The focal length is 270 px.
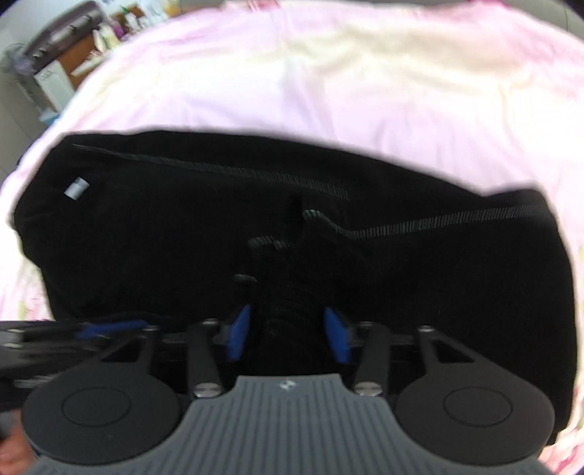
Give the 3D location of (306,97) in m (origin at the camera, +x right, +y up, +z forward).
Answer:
(0.022, 0.176, 0.291)

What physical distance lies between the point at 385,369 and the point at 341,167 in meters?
0.147

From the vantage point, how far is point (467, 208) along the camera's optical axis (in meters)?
0.150

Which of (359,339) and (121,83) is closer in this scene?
(359,339)

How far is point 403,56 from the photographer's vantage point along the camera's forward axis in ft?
0.969

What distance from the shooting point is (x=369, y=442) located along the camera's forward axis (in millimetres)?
39

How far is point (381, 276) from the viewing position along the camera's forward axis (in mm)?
153

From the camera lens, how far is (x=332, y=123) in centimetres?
26.8

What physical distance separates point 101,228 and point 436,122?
0.357 meters

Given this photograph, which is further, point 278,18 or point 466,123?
point 278,18

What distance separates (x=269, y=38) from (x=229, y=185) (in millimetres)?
415

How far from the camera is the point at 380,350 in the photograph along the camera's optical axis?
0.242 feet

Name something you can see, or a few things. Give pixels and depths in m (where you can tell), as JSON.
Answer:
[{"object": "sheet", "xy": [365, 73], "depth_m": 0.296}, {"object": "black pants", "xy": [292, 226]}]

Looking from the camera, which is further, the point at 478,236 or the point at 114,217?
the point at 114,217

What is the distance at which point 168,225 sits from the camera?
0.185 m

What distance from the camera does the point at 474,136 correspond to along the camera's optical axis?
0.241m

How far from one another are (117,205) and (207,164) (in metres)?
0.089

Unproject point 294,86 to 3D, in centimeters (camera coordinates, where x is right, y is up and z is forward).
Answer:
(0.8, 20.1, 30.5)
